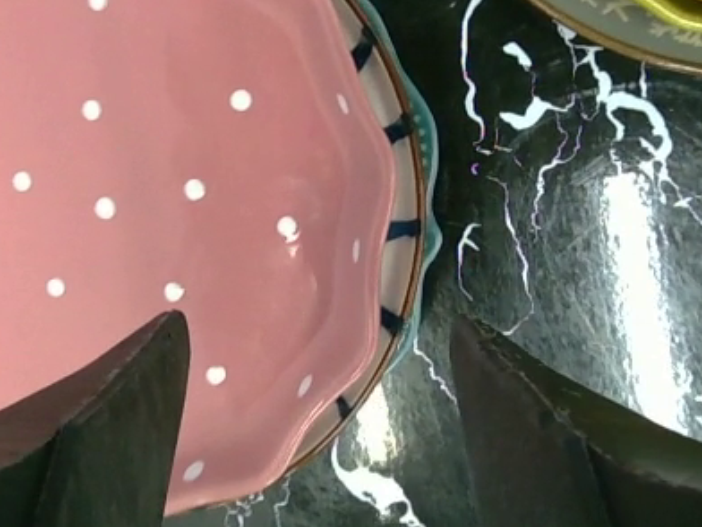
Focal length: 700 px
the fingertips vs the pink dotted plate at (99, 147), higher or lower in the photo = lower
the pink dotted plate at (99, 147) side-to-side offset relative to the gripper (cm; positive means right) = -7.2
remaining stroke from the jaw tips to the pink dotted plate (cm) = 8.2
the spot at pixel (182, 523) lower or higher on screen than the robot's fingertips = lower
